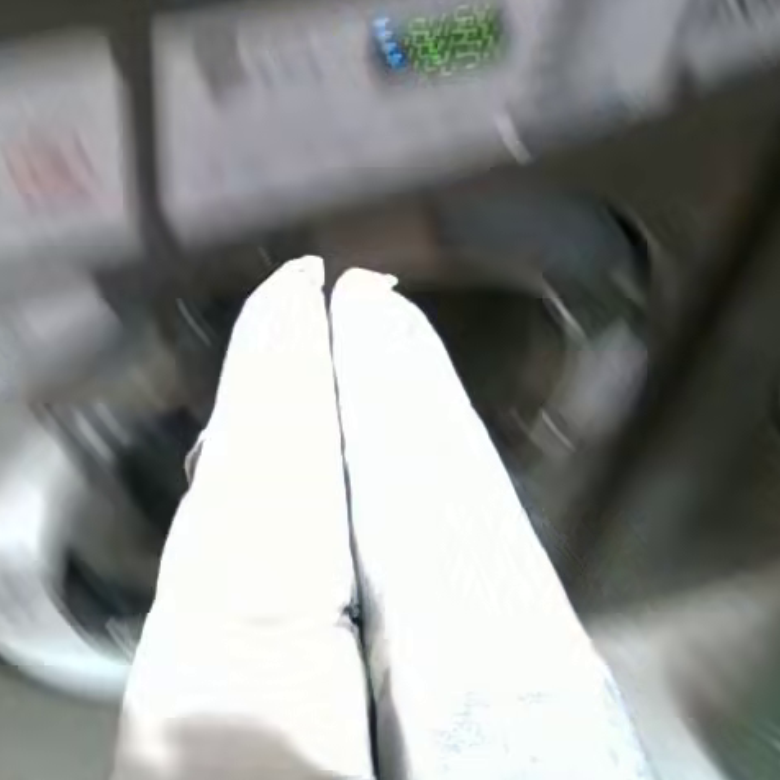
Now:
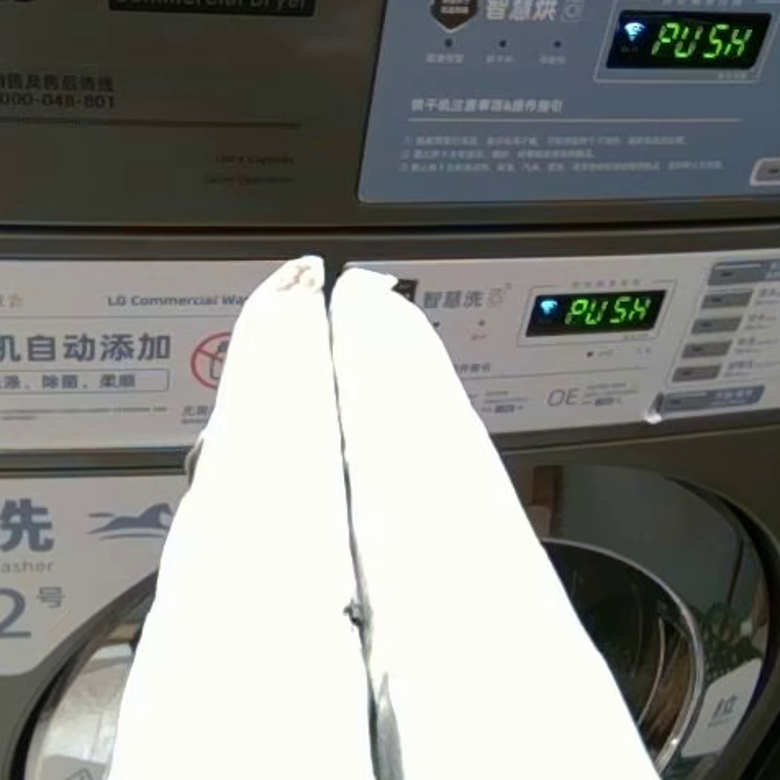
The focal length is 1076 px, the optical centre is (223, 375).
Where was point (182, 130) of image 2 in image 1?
out of view
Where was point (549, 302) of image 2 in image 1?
[385, 34]
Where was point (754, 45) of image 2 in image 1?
out of view
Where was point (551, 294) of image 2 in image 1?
[386, 25]
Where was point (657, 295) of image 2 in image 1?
[499, 5]
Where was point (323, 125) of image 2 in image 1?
out of view
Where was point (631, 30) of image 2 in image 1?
out of view
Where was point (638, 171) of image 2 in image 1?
out of view
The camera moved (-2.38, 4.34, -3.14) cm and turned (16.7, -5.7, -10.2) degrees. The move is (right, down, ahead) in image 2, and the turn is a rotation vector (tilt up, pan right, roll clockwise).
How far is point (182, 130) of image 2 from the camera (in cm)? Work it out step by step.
Match in image 1: out of view, so can't triangulate
Depth by eye ≈ 42.5 cm
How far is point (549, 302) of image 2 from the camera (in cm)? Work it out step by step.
Match in image 1: (385, 34)
Lens distortion: small
Without the rotation = (385, 34) rotated by (-16.7, 5.7, 10.2) degrees = (517, 396)
Disparity in y = 396 - 302 = 94 px
Pixels from centre = 396 - 375 = 21 px
Depth = (focal length * move down - pixels from centre * move ahead) / disparity = (1076 * 4.34 - 21 * (-3.14)) / 94 = (4669.84 - (-65.94)) / 94 = 4735.78 / 94 = 50.4 cm
